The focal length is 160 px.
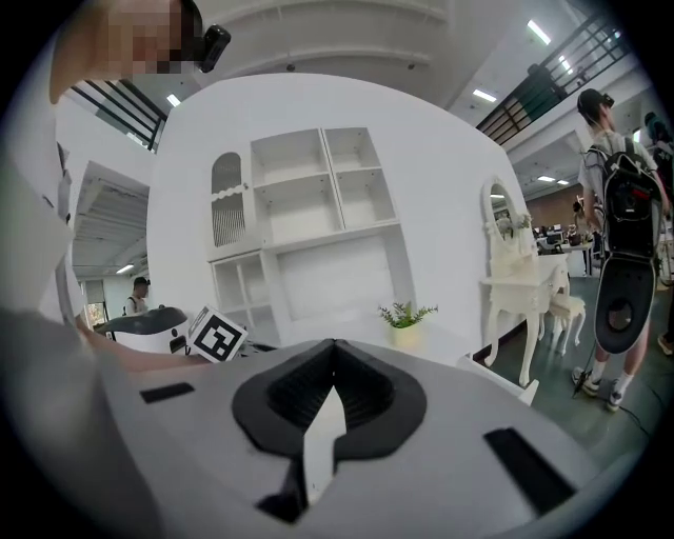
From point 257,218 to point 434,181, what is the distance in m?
1.243

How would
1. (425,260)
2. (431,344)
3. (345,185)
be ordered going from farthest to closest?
1. (425,260)
2. (345,185)
3. (431,344)

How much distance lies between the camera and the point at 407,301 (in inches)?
34.38

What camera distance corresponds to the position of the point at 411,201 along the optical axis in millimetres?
1011

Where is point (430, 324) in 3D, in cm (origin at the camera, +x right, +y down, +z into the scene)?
(43.9, 28.4, 66.4)

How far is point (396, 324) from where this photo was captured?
0.596 metres

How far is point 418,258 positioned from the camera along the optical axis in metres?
1.000

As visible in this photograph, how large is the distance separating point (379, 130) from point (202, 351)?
1548mm

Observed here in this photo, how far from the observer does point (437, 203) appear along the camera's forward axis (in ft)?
3.365

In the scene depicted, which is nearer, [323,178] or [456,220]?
[323,178]

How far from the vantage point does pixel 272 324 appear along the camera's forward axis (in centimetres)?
92.5

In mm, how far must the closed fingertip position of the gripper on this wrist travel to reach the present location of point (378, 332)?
719

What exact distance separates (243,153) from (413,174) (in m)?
1.120

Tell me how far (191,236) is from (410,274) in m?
1.472

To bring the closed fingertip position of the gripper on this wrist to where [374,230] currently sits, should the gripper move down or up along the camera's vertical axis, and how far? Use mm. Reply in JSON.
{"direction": "up", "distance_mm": 236}

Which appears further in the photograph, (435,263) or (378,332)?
(435,263)

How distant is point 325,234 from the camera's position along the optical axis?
73.9cm

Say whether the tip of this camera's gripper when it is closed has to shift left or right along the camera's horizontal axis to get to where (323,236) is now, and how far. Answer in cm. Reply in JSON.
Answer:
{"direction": "left", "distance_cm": 5.4}

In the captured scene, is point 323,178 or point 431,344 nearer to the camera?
point 431,344

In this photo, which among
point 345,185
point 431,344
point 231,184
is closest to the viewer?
point 431,344

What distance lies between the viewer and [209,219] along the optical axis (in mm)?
672

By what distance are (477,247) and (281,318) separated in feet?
4.929

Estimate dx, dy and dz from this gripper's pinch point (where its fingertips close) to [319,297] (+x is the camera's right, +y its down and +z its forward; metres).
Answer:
(-0.102, 0.155, 0.881)

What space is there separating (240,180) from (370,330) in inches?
40.06

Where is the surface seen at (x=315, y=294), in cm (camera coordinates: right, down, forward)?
(-13.5, 18.7, 98.6)

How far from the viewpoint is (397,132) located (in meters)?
1.029

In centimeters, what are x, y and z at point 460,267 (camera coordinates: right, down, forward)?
(92.8, 2.7, 102.3)
